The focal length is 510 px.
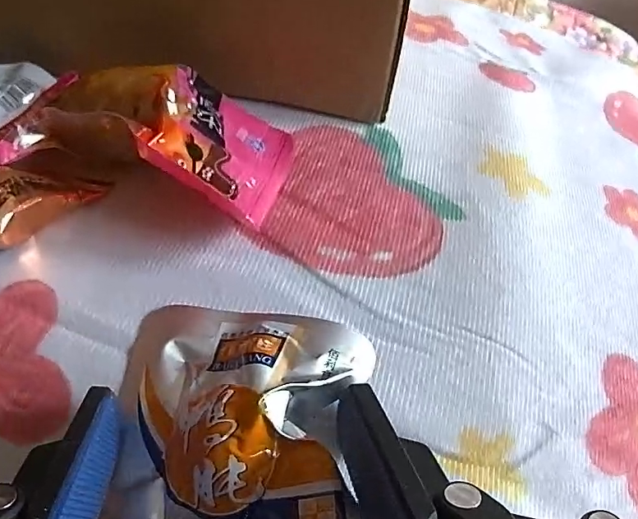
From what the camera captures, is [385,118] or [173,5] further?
[385,118]

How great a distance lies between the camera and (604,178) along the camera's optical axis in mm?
213

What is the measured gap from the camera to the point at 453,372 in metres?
0.139

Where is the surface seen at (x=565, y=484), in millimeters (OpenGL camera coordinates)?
(72, -61, -120)

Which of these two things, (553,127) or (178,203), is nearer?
(178,203)

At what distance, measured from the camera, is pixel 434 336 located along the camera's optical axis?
146 mm

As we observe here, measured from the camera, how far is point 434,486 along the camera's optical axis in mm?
82

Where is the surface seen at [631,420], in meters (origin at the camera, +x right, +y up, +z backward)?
(0.103, -0.049, -0.134)

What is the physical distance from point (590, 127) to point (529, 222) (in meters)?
0.107

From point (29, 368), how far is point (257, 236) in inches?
3.21

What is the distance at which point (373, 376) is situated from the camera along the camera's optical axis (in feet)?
0.443

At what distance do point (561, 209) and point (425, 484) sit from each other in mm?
148

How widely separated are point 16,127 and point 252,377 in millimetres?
119

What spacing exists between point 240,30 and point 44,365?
143 mm

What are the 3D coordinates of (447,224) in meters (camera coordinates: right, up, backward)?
(0.046, 0.012, -0.176)

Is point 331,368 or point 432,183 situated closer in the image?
point 331,368

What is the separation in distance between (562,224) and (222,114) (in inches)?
5.44

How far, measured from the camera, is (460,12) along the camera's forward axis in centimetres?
31.6

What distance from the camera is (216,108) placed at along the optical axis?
176 mm

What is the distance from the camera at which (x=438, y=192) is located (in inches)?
7.36

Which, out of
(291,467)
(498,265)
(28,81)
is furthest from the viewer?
(28,81)

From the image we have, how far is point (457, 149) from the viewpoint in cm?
20.8

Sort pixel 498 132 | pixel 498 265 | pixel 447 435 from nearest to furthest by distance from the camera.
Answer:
pixel 447 435
pixel 498 265
pixel 498 132
